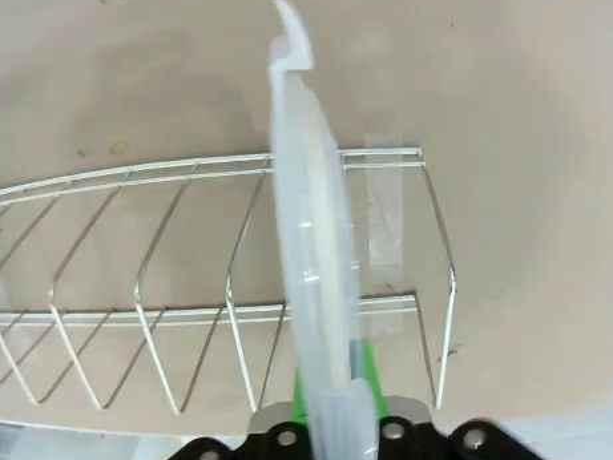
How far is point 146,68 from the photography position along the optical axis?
0.717ft

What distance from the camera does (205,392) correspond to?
315mm

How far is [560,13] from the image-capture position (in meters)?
0.19

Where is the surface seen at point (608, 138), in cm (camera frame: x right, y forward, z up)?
(15.5, 21.5, 5.1)

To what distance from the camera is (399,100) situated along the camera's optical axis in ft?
0.72

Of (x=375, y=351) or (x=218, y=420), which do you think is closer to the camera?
(x=375, y=351)

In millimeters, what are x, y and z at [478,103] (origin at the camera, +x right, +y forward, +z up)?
(80, 215, 62)

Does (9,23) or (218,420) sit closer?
(9,23)

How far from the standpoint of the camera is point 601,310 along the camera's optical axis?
26.4cm

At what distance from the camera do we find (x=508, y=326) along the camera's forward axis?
0.27 meters

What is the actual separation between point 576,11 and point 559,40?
0.02m

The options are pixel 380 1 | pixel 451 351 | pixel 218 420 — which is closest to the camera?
pixel 380 1

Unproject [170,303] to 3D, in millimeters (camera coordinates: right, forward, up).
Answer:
(-82, 280, -43)

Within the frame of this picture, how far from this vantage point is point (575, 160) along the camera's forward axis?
223 millimetres

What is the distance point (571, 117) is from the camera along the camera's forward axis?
0.699 ft

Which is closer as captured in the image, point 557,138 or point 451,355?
point 557,138

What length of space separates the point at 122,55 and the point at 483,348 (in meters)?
0.27

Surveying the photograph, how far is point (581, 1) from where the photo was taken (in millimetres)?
186

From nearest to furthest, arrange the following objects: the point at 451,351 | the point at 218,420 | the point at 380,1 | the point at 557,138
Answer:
the point at 380,1, the point at 557,138, the point at 451,351, the point at 218,420

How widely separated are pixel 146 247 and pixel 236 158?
0.251 feet

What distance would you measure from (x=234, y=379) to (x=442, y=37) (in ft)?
0.79

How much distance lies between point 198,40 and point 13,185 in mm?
141

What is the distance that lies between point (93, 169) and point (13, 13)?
99 mm
